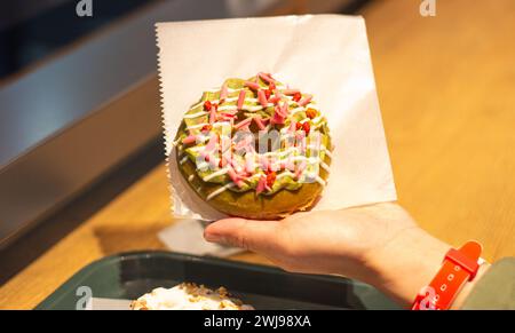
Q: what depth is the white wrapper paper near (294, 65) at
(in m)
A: 0.644 metres.
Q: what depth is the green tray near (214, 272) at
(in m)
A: 0.648 metres.
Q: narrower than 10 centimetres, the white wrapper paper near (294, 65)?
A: Nope.
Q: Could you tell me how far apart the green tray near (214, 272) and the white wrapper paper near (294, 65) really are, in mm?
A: 154 millimetres.
